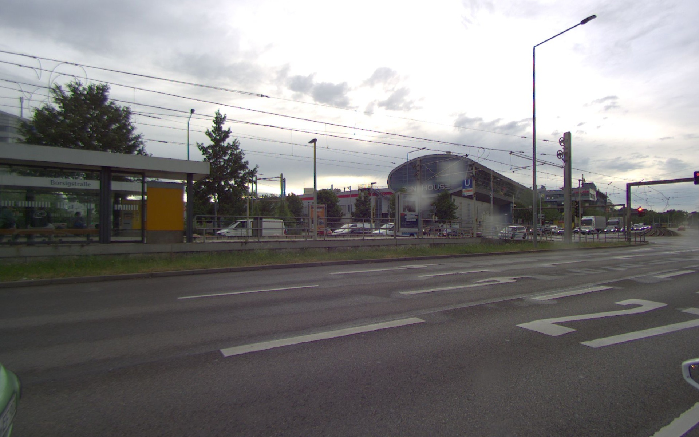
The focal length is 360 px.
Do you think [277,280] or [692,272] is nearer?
[277,280]

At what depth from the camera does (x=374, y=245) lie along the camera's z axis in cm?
1615

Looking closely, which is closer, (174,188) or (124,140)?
(174,188)

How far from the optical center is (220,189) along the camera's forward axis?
35930 mm

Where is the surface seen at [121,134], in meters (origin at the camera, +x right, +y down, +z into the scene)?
(-19.18, -6.94, 29.83)

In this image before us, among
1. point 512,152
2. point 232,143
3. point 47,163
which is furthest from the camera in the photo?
point 232,143

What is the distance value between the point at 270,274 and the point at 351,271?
222cm

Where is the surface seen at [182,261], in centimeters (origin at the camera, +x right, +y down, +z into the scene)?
(-489, 112, 1036)

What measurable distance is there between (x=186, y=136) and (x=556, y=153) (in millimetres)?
31341

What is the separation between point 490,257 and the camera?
14150mm

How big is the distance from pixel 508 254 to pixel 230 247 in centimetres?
1147

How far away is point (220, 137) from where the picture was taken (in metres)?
35.8

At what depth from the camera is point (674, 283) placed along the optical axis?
8.66m

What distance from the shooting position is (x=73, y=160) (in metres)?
10.4

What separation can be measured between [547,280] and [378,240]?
8.36 metres

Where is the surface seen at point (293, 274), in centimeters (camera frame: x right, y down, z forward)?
(-153, 135, 937)

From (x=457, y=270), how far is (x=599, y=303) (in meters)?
4.21

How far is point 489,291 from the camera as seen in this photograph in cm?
752

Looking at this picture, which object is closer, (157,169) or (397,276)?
(397,276)

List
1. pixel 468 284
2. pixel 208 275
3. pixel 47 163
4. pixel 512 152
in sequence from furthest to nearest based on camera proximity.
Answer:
pixel 512 152, pixel 47 163, pixel 208 275, pixel 468 284

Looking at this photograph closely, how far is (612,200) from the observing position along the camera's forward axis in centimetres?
6548

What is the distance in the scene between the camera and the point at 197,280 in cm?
844

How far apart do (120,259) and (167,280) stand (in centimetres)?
315
